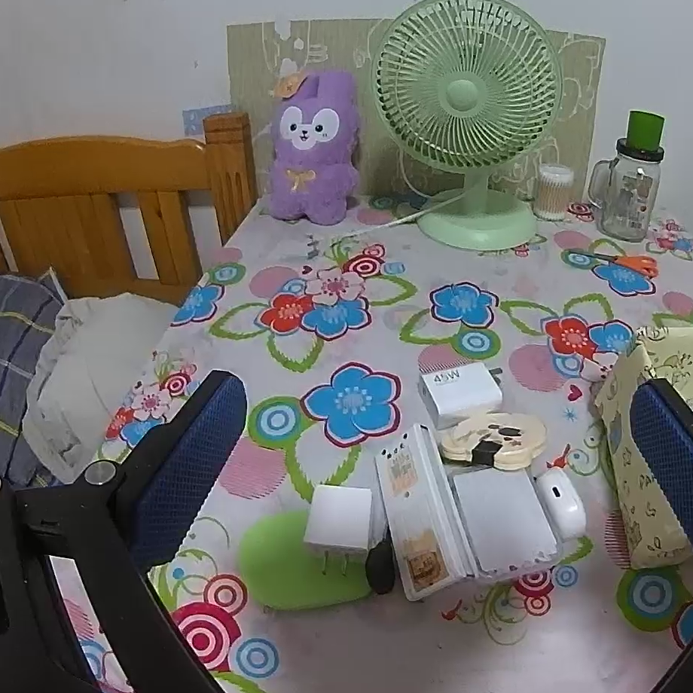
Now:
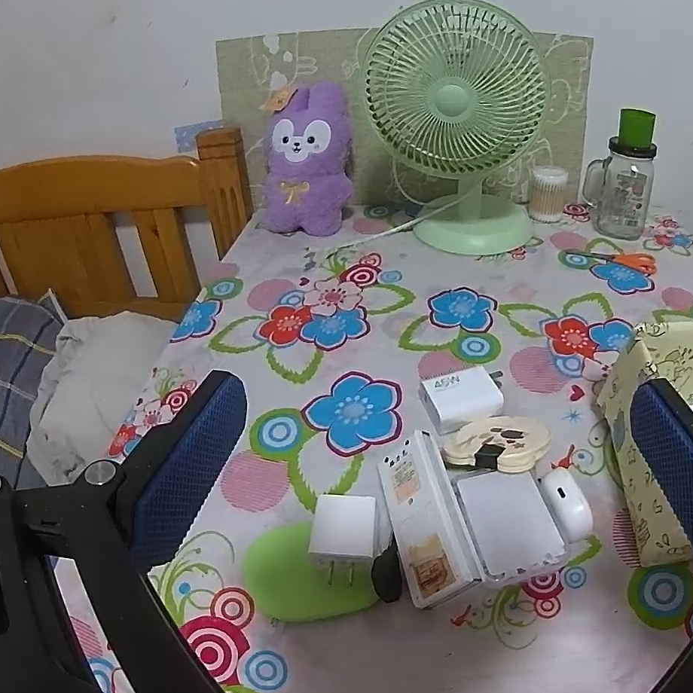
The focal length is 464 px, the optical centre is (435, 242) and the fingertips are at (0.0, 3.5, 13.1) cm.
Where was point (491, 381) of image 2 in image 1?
[490, 377]
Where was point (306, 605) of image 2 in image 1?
[300, 593]
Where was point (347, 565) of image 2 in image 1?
[342, 555]
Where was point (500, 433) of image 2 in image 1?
[497, 430]
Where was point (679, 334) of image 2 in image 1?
[678, 340]
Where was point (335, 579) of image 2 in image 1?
[329, 569]
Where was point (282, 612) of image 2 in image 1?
[275, 601]
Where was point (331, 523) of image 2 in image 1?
[326, 514]
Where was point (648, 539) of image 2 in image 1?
[640, 542]
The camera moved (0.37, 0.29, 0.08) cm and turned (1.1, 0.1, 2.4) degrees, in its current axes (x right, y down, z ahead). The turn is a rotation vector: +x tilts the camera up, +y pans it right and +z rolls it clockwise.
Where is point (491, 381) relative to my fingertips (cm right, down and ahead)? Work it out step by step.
Same point in image 1: (490, 377)
Lens distortion: small
Without the rotation = (490, 377) rotated by (-1.1, -0.1, -2.4) degrees = (495, 384)
Parallax in x = 495 − 491 = 4 px, too small to triangulate
Estimated depth ≈ 37.1 cm
Right of the camera ≈ 4.6 cm
Down from the camera ≈ 11.5 cm
Offset = (right, down, depth) − fingertips = (4.6, 11.5, 37.1) − (0.0, 3.5, 13.1) = (4.6, 8.0, 24.0) cm
Would the fingertips close on that exact spot? no
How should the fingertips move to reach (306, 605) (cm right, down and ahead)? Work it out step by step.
Same point in image 1: (300, 593)
Lens distortion: too large to triangulate
Estimated depth ≈ 20.9 cm
Right of the camera ≈ -7.8 cm
Down from the camera ≈ 21.9 cm
Offset = (right, down, depth) − fingertips = (-7.8, 21.9, 20.9) − (0.0, 3.5, 13.1) = (-7.8, 18.4, 7.8) cm
Would the fingertips close on that exact spot? no
